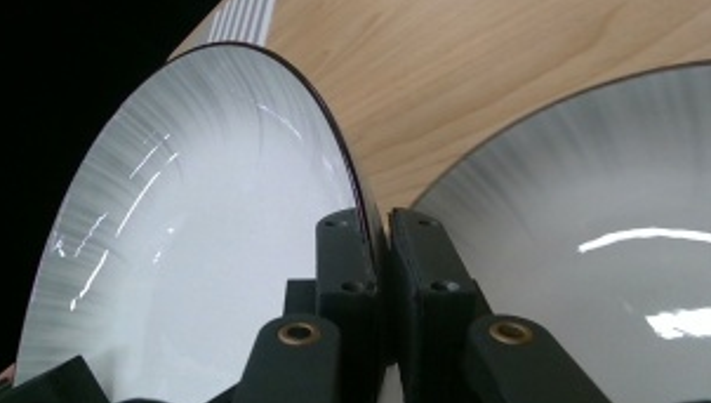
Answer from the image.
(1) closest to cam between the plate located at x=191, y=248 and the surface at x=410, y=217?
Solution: The surface at x=410, y=217, it seems.
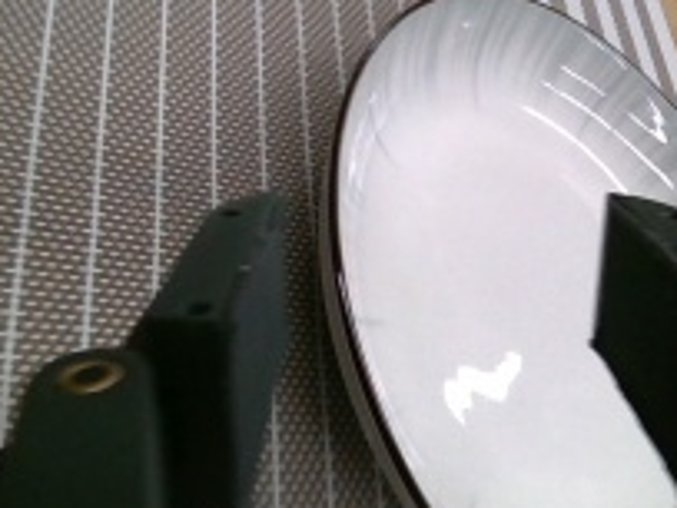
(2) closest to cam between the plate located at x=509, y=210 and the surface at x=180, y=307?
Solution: The surface at x=180, y=307, it seems.
